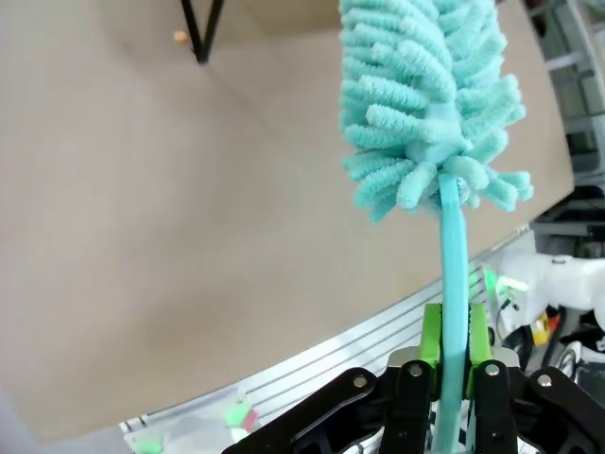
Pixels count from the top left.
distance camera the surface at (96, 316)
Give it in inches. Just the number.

12.9

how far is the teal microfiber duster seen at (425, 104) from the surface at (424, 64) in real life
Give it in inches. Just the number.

0.7

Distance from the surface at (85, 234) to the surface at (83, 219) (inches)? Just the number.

0.6

